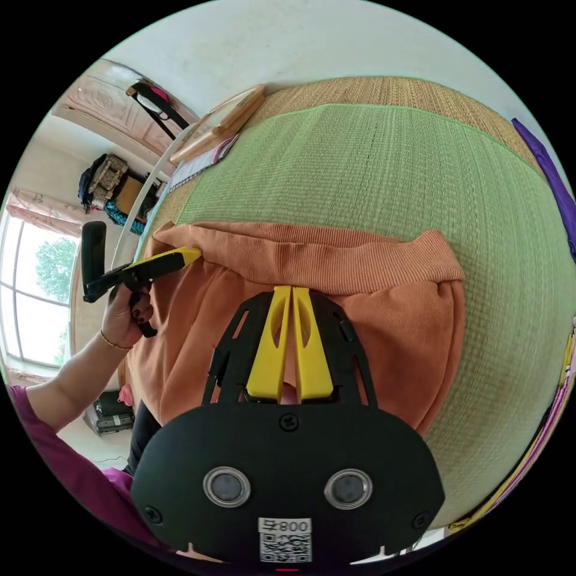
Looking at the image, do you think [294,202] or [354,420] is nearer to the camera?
[354,420]

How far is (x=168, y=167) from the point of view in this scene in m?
1.095

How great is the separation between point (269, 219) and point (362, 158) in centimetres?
16.8

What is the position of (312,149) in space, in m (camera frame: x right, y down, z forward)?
(0.034, -0.245, 0.224)

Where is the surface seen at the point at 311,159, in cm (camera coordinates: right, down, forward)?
(3.1, -21.4, 22.1)

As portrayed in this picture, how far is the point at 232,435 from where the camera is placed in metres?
0.040

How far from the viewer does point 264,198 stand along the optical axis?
9.76 inches

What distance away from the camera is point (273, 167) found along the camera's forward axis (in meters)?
0.256

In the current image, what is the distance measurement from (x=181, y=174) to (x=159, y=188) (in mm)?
1485

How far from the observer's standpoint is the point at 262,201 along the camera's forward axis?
0.248 meters

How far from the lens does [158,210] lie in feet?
1.602

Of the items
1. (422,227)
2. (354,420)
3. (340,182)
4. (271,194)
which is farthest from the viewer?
(271,194)

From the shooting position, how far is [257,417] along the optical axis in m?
0.046

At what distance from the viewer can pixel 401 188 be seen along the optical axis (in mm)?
156

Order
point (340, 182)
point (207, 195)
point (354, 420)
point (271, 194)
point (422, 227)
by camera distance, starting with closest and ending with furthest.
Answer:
point (354, 420) → point (422, 227) → point (340, 182) → point (271, 194) → point (207, 195)

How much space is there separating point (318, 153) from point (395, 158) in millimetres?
121

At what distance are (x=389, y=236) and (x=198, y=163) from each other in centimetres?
56.8

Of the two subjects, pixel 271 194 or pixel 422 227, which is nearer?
pixel 422 227

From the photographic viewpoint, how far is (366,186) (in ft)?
0.581

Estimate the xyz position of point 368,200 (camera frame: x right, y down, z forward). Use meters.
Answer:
(0.093, -0.113, 0.174)

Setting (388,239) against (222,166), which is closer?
(388,239)

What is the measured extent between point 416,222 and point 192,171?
60.3 centimetres

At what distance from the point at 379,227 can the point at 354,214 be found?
1.35 inches
